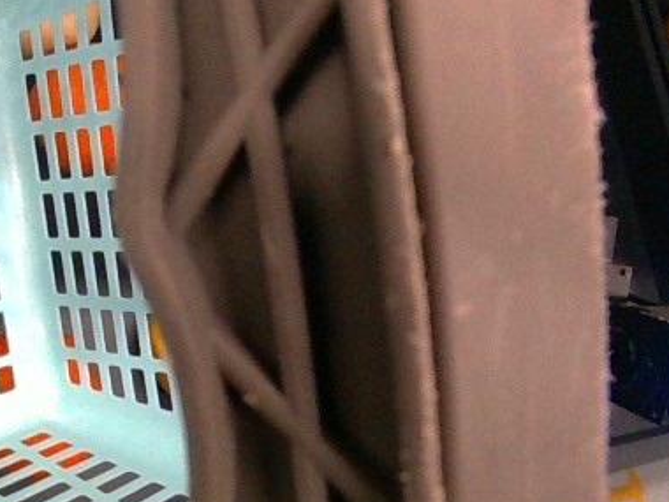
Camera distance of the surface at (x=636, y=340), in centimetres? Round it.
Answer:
38 centimetres
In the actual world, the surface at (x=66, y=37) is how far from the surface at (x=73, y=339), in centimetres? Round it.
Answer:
13 centimetres
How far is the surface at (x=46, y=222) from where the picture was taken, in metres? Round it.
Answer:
0.31 metres
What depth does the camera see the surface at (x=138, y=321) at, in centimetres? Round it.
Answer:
29 centimetres
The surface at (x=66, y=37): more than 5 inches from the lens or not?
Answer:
yes
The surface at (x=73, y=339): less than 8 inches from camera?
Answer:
no
